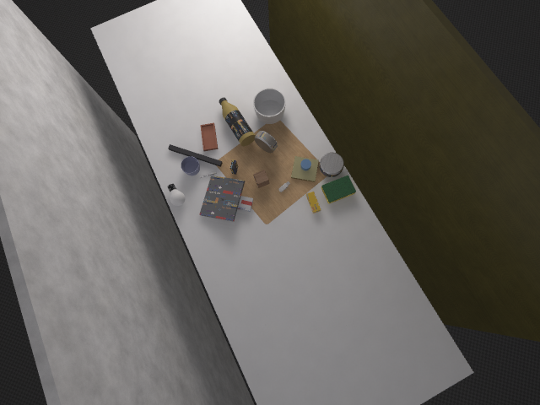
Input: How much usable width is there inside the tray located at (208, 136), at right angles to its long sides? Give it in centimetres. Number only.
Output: 4
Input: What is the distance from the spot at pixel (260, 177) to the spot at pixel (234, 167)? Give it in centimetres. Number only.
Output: 10
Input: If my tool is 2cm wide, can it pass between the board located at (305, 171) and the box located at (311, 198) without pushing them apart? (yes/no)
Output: yes
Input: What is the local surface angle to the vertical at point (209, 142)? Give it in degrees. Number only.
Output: 89
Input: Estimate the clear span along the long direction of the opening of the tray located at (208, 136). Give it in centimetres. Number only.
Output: 10
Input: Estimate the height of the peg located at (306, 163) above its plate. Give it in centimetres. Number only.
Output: 2
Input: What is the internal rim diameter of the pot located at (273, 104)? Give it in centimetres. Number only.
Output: 11
